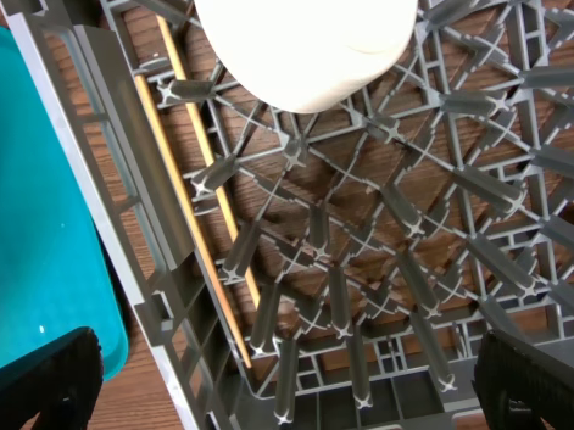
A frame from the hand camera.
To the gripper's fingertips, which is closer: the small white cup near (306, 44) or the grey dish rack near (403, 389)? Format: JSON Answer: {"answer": "small white cup"}
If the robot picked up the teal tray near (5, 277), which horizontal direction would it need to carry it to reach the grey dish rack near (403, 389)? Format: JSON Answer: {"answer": "right"}
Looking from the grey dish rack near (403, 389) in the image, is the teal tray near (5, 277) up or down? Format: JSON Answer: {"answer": "up"}
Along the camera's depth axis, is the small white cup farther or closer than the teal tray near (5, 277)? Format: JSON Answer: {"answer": "closer"}
